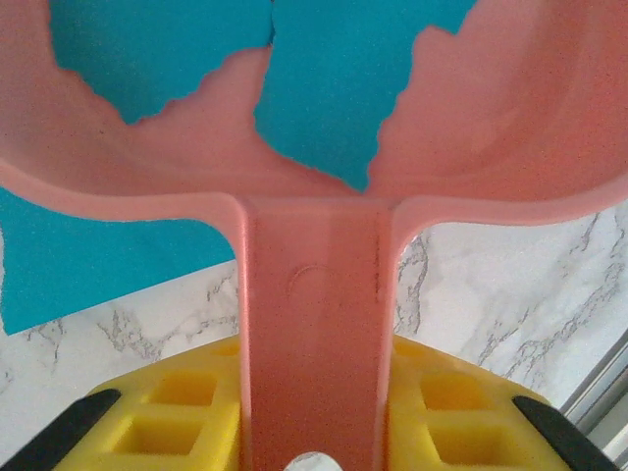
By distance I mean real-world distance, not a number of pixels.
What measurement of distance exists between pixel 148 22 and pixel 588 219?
5.93 inches

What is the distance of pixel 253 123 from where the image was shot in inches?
4.33

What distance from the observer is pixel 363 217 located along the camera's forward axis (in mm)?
56

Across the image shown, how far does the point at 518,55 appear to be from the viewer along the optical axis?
10.6 centimetres

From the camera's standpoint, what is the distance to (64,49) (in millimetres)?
99

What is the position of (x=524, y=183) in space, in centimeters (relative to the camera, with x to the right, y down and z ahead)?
(4.5, -1.1, 8.2)

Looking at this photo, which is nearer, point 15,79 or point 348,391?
point 348,391

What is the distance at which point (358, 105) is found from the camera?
4.34 inches

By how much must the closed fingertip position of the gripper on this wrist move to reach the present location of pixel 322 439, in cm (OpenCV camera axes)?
(0.1, 0.3, -3.5)

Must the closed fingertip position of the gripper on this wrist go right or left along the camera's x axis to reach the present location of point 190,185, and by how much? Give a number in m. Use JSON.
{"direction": "left", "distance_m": 0.035}

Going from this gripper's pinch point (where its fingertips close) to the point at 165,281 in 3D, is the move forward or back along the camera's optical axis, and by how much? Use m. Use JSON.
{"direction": "forward", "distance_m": 0.031}

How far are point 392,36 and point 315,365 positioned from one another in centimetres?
9.0

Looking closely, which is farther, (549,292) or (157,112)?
(549,292)

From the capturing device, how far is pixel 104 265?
4.86 inches

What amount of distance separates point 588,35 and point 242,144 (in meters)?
0.093

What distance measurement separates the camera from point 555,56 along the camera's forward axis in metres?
0.100

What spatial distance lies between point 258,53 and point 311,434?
9.4 centimetres

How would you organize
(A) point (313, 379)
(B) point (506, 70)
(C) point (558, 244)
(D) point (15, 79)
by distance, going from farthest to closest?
1. (C) point (558, 244)
2. (B) point (506, 70)
3. (D) point (15, 79)
4. (A) point (313, 379)

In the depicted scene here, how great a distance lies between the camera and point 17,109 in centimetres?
8.0

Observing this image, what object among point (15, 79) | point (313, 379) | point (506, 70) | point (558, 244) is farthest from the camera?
point (558, 244)

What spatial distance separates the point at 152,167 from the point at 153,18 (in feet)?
0.127

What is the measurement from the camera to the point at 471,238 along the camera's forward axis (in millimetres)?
132

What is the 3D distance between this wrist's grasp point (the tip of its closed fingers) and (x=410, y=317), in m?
0.060

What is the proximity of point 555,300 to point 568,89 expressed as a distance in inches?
3.31

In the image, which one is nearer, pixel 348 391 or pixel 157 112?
pixel 348 391

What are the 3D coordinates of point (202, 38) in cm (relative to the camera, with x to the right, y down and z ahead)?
(-3.0, -5.3, 10.3)

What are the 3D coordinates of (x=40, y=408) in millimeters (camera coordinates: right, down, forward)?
(-107, 69, 150)
